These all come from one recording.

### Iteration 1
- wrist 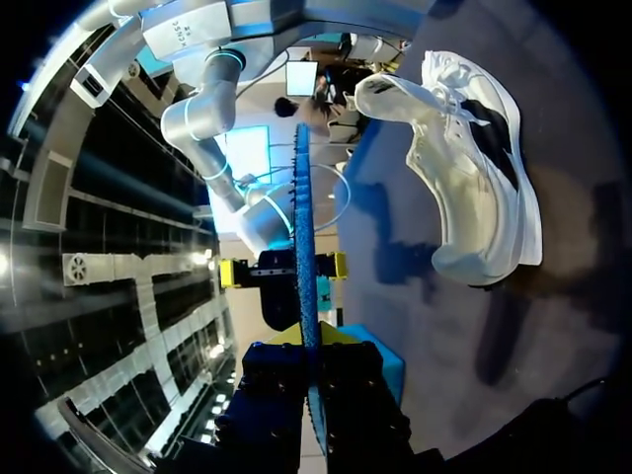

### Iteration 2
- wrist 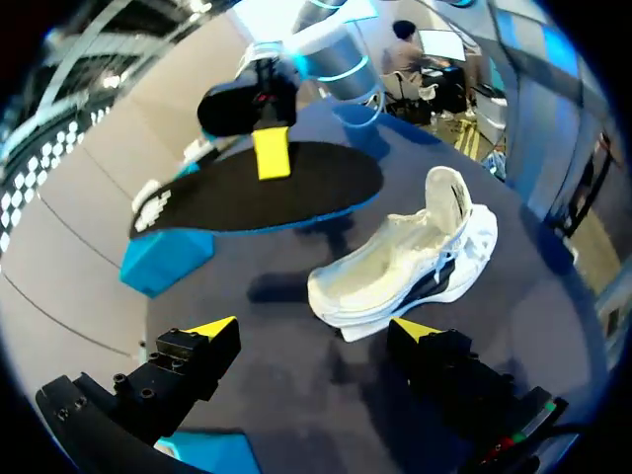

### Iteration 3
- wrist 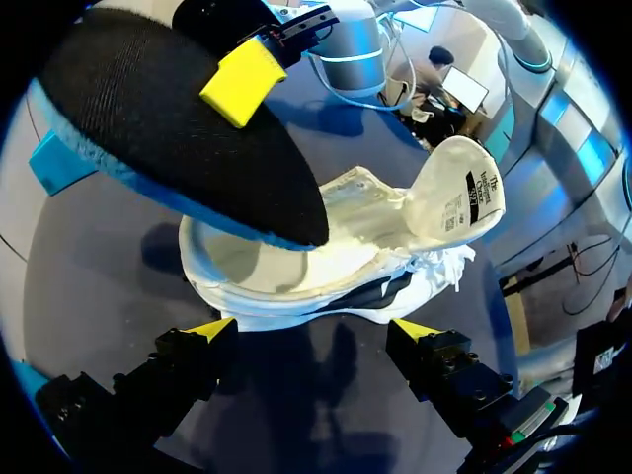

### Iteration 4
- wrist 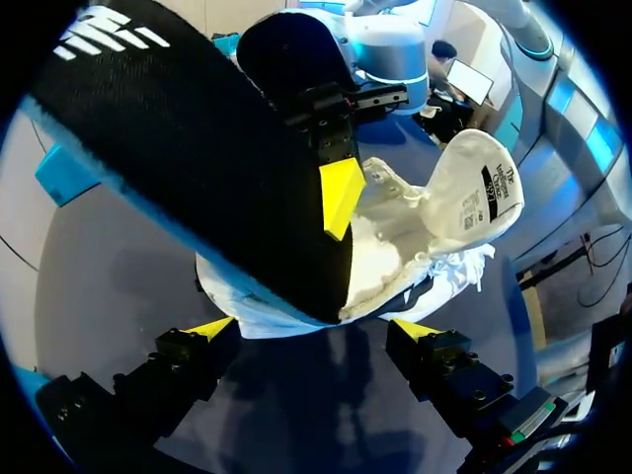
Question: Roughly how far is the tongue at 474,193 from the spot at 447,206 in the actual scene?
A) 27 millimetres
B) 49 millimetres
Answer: A

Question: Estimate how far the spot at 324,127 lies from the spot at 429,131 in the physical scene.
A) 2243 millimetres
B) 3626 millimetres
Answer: A

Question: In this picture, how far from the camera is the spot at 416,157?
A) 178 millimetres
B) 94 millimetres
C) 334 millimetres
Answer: C

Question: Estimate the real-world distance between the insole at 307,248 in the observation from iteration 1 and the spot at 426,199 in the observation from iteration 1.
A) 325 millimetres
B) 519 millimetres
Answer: A

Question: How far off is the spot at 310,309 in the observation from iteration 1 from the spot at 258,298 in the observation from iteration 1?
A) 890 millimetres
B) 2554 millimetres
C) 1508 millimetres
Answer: B

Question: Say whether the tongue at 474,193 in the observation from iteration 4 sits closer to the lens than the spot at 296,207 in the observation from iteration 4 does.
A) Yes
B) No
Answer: B

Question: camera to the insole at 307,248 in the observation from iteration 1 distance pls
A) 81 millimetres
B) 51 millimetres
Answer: A

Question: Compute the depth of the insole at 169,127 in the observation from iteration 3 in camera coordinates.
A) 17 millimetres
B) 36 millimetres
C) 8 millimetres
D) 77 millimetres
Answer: B

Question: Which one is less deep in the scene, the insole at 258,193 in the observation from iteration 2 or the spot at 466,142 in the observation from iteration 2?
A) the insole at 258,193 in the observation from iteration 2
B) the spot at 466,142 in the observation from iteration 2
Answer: A

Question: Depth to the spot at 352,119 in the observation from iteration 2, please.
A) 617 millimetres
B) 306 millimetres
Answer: A

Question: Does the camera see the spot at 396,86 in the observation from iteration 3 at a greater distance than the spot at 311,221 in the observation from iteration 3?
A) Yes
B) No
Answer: A

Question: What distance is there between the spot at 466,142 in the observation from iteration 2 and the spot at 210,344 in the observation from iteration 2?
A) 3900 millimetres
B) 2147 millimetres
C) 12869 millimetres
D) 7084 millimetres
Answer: B

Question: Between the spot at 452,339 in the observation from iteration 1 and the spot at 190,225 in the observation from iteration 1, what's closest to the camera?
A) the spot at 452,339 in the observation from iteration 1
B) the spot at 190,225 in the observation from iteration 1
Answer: A

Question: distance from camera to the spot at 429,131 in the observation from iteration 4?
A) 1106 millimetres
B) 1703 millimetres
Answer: B

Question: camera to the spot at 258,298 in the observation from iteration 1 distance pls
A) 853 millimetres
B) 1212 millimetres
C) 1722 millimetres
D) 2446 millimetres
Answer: D

